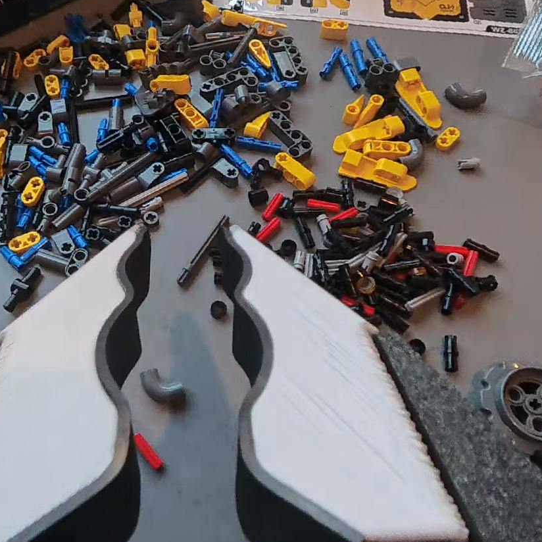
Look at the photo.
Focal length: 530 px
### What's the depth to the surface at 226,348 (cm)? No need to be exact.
The depth is 23 cm.

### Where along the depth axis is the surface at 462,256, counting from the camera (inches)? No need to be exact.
I'd say 11 in.

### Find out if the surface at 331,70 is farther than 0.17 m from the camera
Yes.

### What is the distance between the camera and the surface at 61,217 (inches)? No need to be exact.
It's roughly 10 in from the lens.

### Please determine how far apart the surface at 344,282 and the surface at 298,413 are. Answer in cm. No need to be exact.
17 cm

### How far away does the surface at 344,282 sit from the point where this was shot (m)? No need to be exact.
It's about 0.25 m away.

